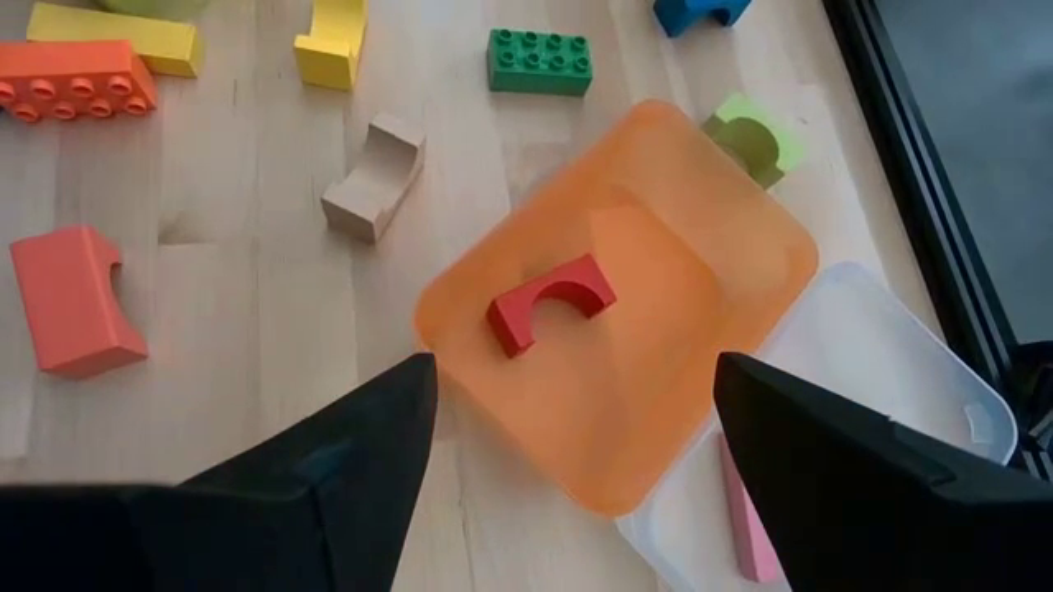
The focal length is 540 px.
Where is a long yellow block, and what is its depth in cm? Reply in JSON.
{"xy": [166, 43], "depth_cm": 28.8}
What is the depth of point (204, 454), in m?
0.249
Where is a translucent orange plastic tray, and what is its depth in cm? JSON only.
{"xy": [598, 402], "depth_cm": 29.7}
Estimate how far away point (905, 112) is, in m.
0.392
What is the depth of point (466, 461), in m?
0.272
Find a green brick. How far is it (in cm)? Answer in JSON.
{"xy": [538, 63], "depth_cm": 33.1}
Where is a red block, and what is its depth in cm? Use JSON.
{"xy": [86, 337], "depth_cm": 22.7}
